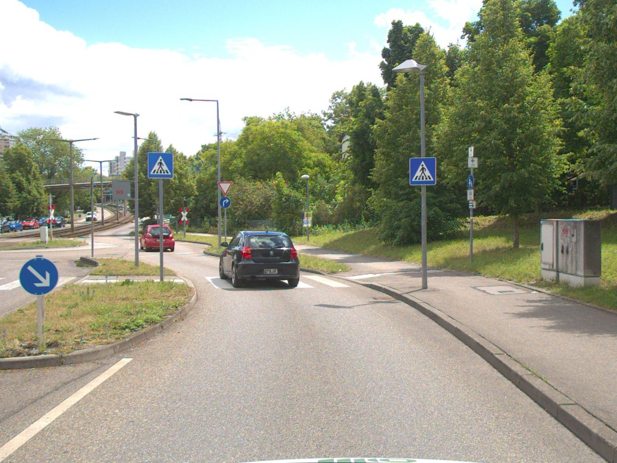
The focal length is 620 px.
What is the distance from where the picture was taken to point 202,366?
6.92 metres

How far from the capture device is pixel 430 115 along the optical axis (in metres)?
26.6

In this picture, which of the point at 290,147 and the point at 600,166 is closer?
the point at 600,166

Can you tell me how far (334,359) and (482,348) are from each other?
6.32 ft

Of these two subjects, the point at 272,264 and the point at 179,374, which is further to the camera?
the point at 272,264

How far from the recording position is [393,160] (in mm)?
28582

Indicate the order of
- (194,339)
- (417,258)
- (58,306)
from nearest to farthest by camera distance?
(194,339) < (58,306) < (417,258)

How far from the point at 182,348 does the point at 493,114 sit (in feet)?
47.8

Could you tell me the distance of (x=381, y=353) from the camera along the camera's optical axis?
764cm

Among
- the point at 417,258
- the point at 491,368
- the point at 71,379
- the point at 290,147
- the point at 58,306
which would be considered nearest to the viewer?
the point at 71,379

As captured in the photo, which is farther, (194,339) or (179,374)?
(194,339)

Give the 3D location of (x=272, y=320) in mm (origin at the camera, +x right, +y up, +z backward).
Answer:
(-606, -1413, -10496)

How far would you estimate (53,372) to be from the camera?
21.7ft

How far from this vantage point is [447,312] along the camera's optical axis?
10412mm

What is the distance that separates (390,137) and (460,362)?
21.0 m

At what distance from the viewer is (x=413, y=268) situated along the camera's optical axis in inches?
790

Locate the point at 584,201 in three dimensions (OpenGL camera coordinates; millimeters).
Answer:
(18240, 1872, -40417)

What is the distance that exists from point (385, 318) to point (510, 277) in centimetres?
583

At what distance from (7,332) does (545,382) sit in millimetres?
5987

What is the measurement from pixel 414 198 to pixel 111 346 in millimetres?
21160

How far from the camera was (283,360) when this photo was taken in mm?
7277

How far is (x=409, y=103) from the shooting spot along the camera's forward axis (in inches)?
1061

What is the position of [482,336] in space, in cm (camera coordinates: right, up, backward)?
(230, -132, -813)
